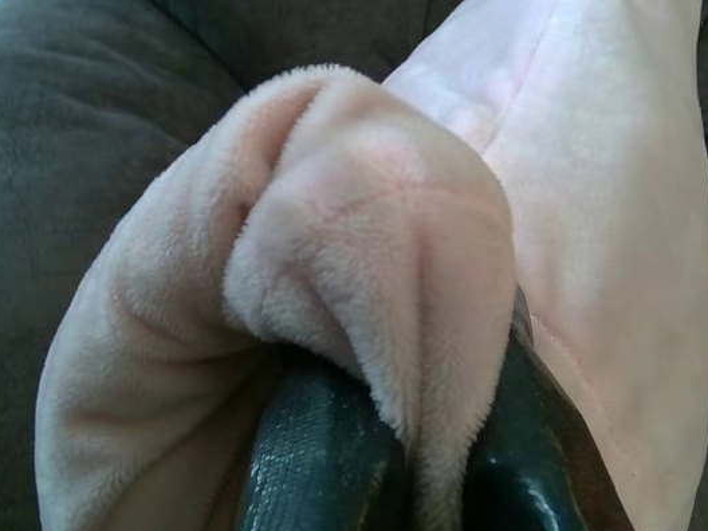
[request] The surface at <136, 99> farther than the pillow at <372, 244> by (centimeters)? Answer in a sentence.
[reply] The front-to-back separation from the pillow at <372, 244> back to the surface at <136, 99> is 32.5cm.
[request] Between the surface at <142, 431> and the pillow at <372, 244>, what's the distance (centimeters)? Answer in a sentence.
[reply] Measured in 3D, the distance from the surface at <142, 431> to the pillow at <372, 244> is 5.4cm.
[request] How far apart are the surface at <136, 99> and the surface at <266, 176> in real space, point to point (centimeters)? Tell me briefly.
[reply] Straight-line distance, the surface at <136, 99> to the surface at <266, 176>: 36.2cm.
